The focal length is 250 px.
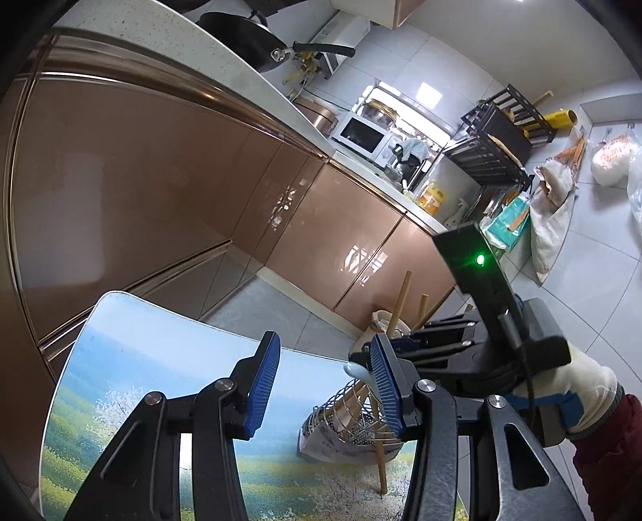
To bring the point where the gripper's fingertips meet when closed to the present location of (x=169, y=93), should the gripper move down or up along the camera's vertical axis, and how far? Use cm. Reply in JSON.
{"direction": "up", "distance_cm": 22.8}

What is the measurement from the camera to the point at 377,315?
1.149m

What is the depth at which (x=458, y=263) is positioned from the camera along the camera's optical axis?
125mm

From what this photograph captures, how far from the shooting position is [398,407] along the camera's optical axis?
0.236ft

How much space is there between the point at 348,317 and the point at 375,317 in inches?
9.49

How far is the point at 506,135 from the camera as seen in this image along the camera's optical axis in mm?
905

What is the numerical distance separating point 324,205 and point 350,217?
0.459 feet

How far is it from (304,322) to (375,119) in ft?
4.583

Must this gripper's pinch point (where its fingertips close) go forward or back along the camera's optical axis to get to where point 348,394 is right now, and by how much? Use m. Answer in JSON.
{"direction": "forward", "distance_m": 0.096}

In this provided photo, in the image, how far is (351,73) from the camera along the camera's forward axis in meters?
1.309

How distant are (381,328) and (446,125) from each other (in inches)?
58.05

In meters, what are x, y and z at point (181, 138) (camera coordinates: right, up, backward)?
(-0.186, 0.173, -0.244)

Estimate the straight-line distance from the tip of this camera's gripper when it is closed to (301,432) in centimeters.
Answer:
21.1

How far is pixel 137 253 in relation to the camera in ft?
0.969

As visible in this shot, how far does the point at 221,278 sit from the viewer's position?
76.3 centimetres

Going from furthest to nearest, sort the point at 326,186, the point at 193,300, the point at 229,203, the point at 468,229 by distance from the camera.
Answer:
the point at 326,186
the point at 193,300
the point at 229,203
the point at 468,229

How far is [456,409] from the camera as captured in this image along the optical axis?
6.3cm

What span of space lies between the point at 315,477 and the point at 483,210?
1444mm

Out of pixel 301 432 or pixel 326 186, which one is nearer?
pixel 301 432

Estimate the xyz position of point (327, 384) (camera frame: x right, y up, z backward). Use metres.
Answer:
(0.002, -0.185, -0.381)

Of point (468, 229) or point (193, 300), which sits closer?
point (468, 229)

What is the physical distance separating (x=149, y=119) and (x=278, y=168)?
1.570 feet

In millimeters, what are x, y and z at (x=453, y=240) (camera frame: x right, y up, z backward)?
(71, 18, -124)

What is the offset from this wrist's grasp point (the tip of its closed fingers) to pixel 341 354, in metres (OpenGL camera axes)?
(0.080, -0.384, -1.095)

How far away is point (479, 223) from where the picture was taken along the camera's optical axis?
1.058 m

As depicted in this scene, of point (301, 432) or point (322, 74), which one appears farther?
point (322, 74)

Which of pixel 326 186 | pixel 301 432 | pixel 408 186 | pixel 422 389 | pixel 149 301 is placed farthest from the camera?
pixel 408 186
